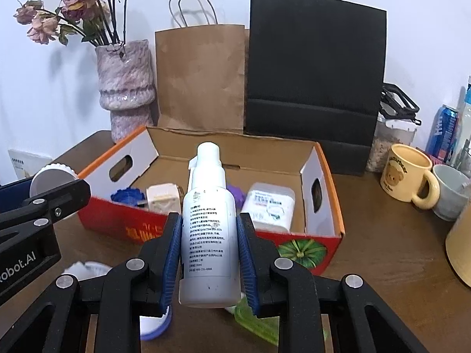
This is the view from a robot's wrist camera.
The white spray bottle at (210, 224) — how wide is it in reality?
1.0 in wide.
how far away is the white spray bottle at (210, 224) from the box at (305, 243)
It's about 5.6 in.
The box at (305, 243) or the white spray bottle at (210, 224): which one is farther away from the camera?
The box, it's more distant.
